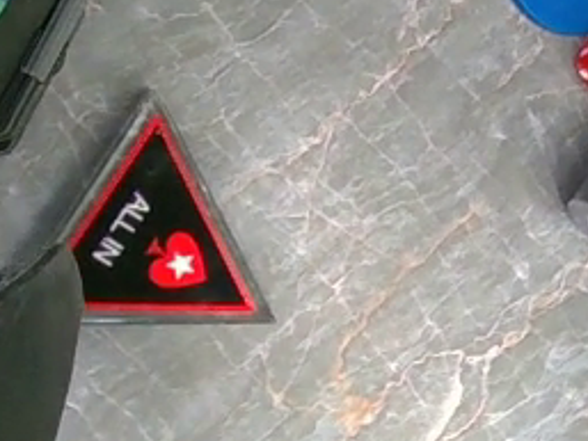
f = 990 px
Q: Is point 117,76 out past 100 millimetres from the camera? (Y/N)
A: Y
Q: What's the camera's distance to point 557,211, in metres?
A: About 0.300 metres from the camera.
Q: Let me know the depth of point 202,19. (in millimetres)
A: Roughly 266 millimetres.
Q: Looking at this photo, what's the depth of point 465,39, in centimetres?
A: I'd estimate 28.7 centimetres.
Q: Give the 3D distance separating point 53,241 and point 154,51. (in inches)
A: Estimated: 2.2 inches.
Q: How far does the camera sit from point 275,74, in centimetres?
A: The camera is 27.3 centimetres from point 275,74.
